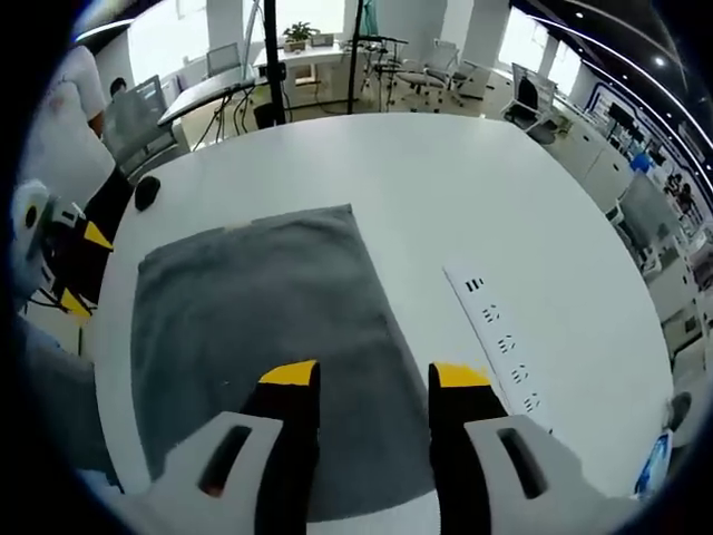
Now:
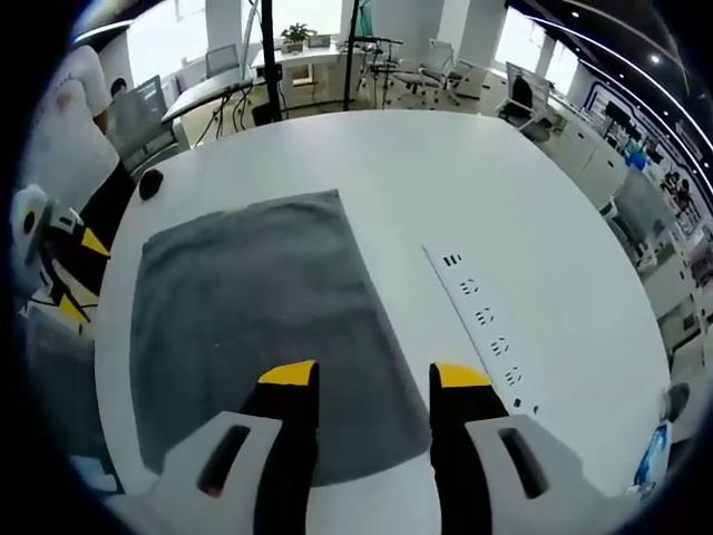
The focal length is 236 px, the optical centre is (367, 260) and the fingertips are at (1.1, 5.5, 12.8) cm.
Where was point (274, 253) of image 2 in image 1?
[282, 277]
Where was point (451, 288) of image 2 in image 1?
[473, 314]
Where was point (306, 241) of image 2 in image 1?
[317, 264]
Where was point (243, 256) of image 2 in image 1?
[248, 279]
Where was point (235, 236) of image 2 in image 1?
[239, 256]
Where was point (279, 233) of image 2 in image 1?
[286, 254]
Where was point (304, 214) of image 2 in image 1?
[314, 233]
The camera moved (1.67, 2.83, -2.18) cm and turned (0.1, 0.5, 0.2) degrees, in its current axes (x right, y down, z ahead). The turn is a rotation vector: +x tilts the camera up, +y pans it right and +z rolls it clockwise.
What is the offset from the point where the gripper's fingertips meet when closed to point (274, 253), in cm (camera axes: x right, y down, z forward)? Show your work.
Match in image 1: (282, 277)
Lens distortion: small
With the camera's turn undone = (282, 277) rotated by (-0.1, -0.5, -0.2) degrees = (280, 278)
Shift in y = 278 - 253 = 25 px
Pixels from centre = 278 - 260 = 18 px
Depth = (focal length * move down - pixels from centre * move ahead) / shift = (236 * 2.83 - 18 * (-2.18)) / 25 = (667.88 - (-39.24)) / 25 = 707.12 / 25 = 28.3 cm
Right of the camera: about -11.8 cm
Down from the camera: about -0.9 cm
Offset = (right, down, depth) - fingertips = (-11.8, -0.9, 28.3) - (1.1, 5.5, 12.8) = (-12.9, -6.4, 15.5) cm
Between the fingers? no
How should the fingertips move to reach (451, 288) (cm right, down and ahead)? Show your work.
Match in image 1: (473, 314)
Lens distortion: too large to triangulate
Depth: about 26.8 cm
Right of the camera: about 10.1 cm
Down from the camera: about 3.3 cm
Offset = (right, down, depth) - fingertips = (10.1, 3.3, 26.8) - (1.1, 5.5, 12.8) = (9.0, -2.2, 14.0) cm
Between the fingers? no
